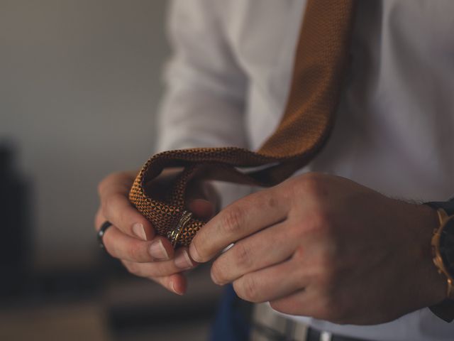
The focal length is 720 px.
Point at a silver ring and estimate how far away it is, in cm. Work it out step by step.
Pixel: (179, 227)
Edges: (172, 245), (189, 212)
Size in pixels = sqrt((189 - 172)**2 + (245 - 212)**2) = 37 px
True size ~ 2.0 cm
Depth = focal length * true size / size in pixels = 720 * 2.0 / 37 = 38.9 cm
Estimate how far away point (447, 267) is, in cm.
36.1
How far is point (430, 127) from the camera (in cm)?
43.9
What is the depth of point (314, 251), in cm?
34.4
